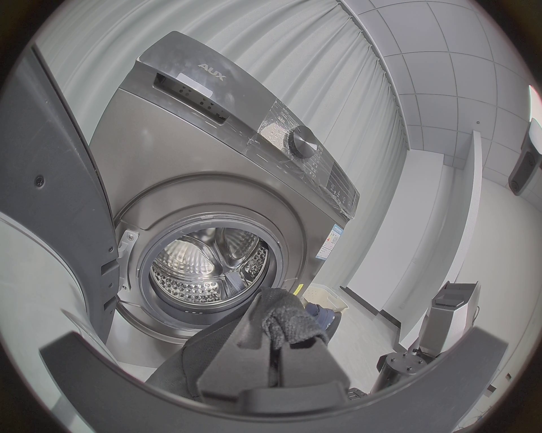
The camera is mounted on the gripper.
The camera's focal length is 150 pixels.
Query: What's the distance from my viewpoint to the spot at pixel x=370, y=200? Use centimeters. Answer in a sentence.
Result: From where the picture was taken, the spot at pixel x=370, y=200 is about 153 cm away.
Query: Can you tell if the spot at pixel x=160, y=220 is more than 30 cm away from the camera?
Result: No.
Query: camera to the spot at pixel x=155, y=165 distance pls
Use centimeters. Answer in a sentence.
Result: The camera sees the spot at pixel x=155, y=165 at a depth of 16 cm.
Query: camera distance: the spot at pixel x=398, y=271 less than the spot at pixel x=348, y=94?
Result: No.
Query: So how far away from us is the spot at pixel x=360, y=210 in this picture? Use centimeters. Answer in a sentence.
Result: The camera is separated from the spot at pixel x=360, y=210 by 147 cm.
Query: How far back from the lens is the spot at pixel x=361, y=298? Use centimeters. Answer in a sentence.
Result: The picture puts the spot at pixel x=361, y=298 at a depth of 187 cm.
